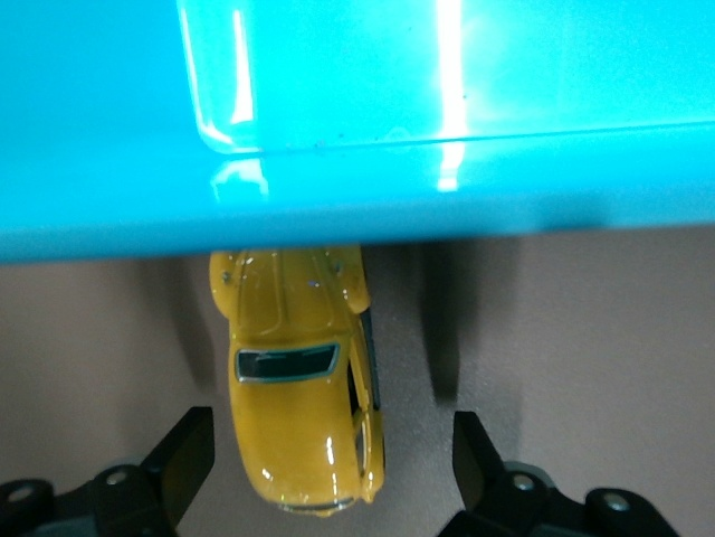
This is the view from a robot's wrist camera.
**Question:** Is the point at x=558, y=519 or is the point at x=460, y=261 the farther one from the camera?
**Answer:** the point at x=460, y=261

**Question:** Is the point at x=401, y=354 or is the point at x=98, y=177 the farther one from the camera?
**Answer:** the point at x=401, y=354

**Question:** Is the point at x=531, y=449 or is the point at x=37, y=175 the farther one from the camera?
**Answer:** the point at x=531, y=449

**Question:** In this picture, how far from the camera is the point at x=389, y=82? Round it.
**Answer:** 13 cm

